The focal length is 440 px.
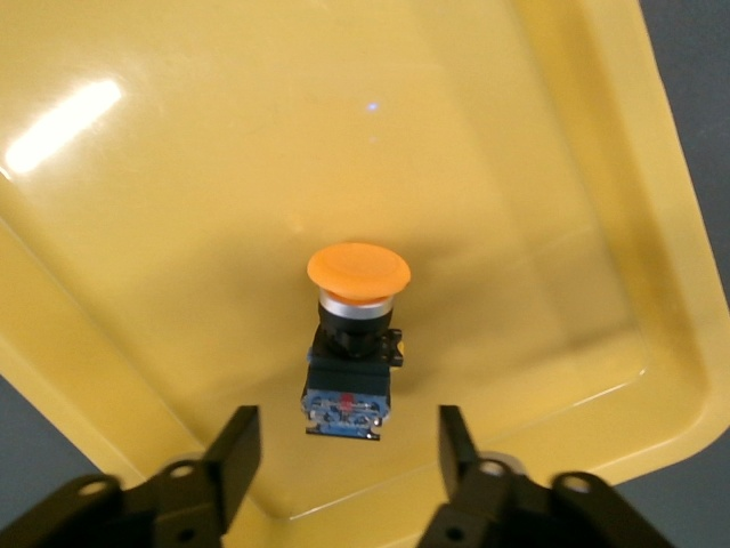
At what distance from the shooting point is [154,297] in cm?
19.7

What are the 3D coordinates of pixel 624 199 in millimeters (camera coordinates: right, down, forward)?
(96, -29, 164)

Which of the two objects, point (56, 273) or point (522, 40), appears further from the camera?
point (56, 273)

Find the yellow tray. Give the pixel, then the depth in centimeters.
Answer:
[69, 126], 17.0 centimeters

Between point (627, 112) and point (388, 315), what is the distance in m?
0.107

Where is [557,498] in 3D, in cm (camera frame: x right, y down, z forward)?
(4.4, 5.2, 10.2)

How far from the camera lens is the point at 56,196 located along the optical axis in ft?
0.592

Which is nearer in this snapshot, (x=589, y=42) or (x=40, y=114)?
(x=589, y=42)

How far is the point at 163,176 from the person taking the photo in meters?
0.176

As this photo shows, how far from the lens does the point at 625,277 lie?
18.6 cm

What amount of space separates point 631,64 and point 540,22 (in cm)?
3.4

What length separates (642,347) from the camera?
0.654ft

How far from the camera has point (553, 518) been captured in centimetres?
9.9

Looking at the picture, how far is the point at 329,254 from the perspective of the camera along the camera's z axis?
0.573ft

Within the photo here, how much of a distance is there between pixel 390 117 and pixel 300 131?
35 mm

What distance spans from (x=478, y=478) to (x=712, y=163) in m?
0.158

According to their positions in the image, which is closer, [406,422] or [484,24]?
[484,24]

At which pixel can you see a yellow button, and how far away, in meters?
[355,348], 0.172 meters

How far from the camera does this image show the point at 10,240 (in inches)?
7.27
